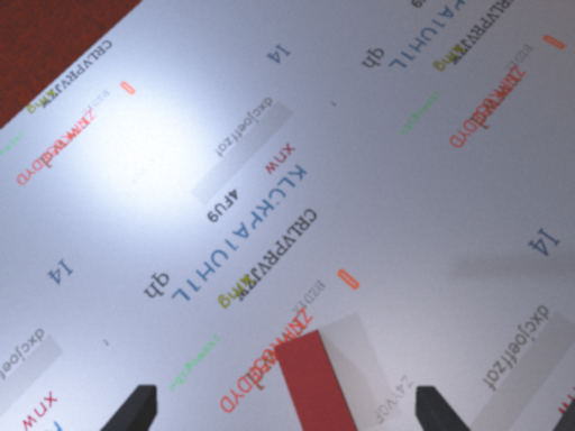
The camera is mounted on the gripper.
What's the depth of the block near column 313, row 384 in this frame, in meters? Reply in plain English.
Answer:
From the lens, the block near column 313, row 384 is about 0.245 m away.
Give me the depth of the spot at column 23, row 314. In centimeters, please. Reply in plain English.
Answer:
Seen from the camera, the spot at column 23, row 314 lies at a depth of 31.1 cm.
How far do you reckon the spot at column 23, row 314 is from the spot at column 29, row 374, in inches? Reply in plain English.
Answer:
The direct distance between the spot at column 23, row 314 and the spot at column 29, row 374 works out to 1.9 in.
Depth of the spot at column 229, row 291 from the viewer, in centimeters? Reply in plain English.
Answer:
The camera is separated from the spot at column 229, row 291 by 29.7 cm.
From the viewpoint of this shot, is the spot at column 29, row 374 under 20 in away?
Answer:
Yes
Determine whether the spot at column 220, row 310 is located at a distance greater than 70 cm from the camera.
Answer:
No
